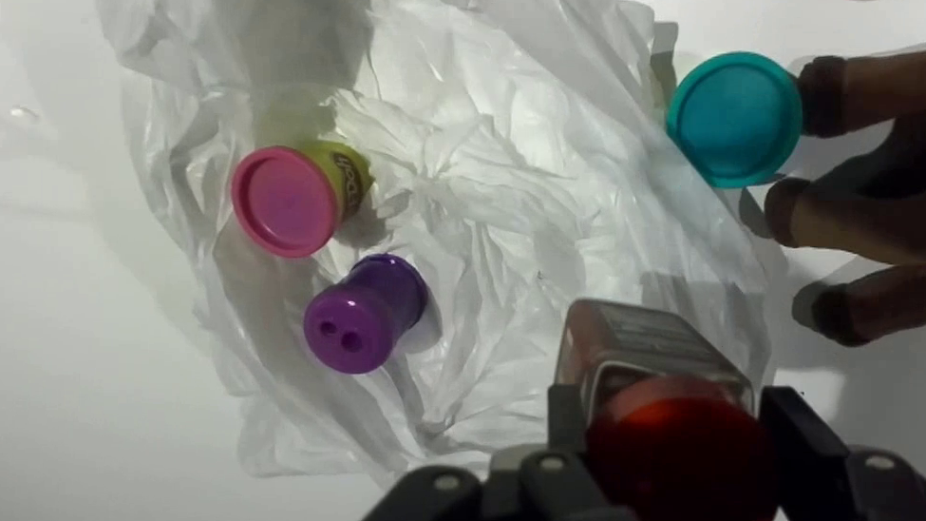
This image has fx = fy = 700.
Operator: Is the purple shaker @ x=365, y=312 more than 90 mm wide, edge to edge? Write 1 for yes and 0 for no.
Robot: 0
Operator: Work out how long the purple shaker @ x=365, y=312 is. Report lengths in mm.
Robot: ~68 mm
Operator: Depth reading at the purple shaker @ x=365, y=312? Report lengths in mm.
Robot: ~326 mm
